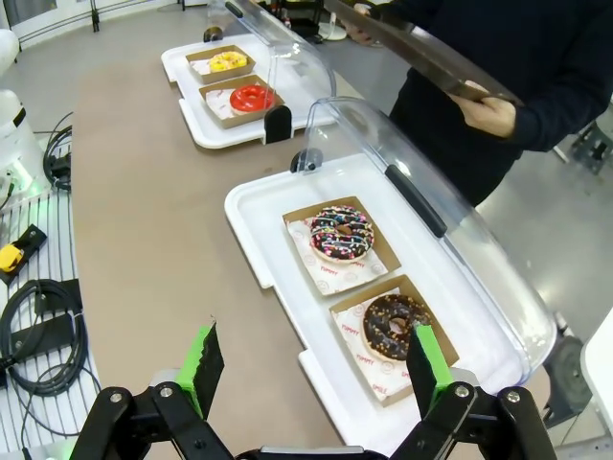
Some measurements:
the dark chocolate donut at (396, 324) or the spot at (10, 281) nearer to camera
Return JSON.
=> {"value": "dark chocolate donut at (396, 324)"}
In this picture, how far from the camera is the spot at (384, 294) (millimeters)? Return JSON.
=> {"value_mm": 476}
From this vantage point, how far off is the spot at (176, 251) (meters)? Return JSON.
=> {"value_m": 0.49}
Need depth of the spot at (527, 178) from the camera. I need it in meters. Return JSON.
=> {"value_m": 2.19}
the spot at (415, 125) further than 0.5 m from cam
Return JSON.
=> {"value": true}
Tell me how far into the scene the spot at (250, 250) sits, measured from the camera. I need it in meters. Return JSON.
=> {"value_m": 0.48}
